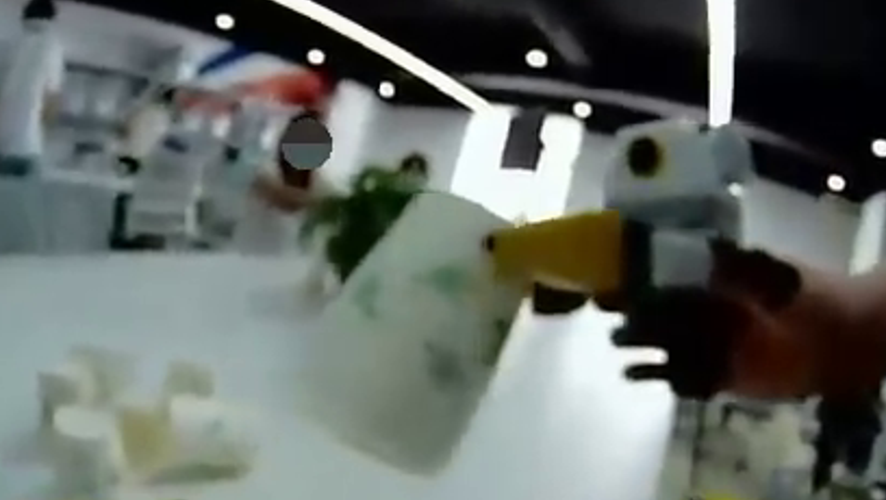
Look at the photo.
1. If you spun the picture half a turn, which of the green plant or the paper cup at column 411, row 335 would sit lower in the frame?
the green plant
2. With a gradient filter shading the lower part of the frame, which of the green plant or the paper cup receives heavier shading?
the paper cup
